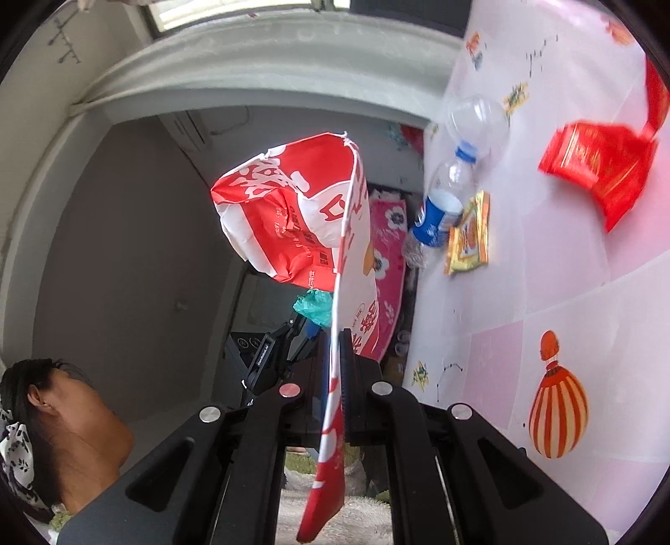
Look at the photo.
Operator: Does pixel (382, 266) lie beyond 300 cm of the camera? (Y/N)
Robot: N
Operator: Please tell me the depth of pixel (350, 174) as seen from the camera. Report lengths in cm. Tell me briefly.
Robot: Relative to the camera, pixel (350, 174) sits at a depth of 13.5 cm.
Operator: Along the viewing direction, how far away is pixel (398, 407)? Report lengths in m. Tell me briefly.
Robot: Pixel (398, 407) appears at a camera distance of 0.068 m.
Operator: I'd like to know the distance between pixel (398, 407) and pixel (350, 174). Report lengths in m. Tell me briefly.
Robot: The actual distance between pixel (398, 407) and pixel (350, 174) is close to 0.117 m.
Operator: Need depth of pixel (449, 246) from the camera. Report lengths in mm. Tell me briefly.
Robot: From the lens, pixel (449, 246) is about 353 mm away.
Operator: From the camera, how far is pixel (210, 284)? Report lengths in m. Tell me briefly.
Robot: Pixel (210, 284) lies at roughly 3.305 m from the camera.
